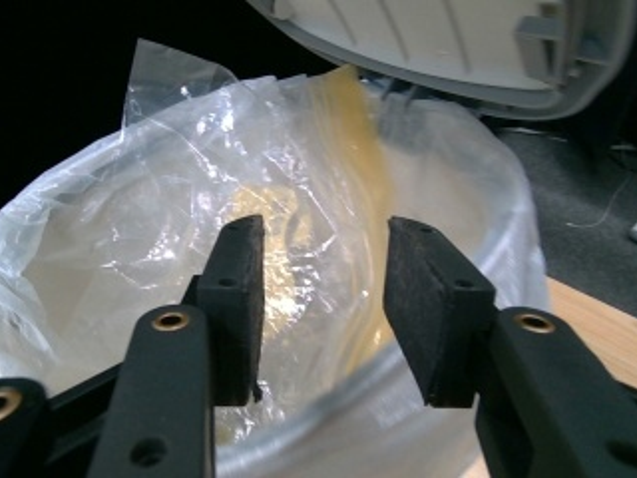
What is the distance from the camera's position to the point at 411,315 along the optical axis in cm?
9.2

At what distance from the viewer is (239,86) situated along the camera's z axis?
242 millimetres

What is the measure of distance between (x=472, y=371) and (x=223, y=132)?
0.643 ft

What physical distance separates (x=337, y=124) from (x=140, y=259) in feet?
0.428

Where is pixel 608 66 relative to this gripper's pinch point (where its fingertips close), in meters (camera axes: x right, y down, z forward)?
(0.078, -0.054, 0.010)

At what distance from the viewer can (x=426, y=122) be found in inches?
8.19

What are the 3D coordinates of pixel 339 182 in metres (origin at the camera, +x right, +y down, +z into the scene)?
(0.011, -0.032, 0.242)

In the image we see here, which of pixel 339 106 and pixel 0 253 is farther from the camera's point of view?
pixel 339 106

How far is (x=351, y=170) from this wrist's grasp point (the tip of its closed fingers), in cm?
13.4

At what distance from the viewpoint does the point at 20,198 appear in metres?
0.186

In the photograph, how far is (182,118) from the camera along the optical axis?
0.231 meters

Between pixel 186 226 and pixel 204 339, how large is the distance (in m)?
0.186

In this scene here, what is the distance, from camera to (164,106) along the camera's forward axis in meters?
0.229

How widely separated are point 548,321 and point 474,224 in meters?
0.113

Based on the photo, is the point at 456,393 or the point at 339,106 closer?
the point at 456,393

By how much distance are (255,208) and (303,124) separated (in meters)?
0.055

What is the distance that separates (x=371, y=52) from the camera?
216mm

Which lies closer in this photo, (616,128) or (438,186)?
(438,186)

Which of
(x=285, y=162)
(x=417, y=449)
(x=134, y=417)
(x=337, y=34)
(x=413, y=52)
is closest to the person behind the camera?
(x=134, y=417)

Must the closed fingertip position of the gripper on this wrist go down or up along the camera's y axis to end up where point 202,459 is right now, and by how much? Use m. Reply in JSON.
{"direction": "down", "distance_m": 0.018}

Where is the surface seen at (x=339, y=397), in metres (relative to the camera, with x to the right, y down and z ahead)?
(0.005, 0.041, 0.112)

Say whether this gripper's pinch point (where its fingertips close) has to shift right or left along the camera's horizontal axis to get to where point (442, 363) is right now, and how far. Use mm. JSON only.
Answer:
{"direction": "right", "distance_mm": 21}

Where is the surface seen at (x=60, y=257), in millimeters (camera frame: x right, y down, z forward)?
(-122, 9, 195)

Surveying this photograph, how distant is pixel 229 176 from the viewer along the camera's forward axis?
9.64 inches

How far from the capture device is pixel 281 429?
107 mm

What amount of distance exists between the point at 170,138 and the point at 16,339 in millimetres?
127

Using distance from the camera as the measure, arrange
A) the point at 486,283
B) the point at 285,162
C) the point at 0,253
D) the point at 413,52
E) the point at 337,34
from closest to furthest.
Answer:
the point at 486,283 < the point at 0,253 < the point at 413,52 < the point at 337,34 < the point at 285,162
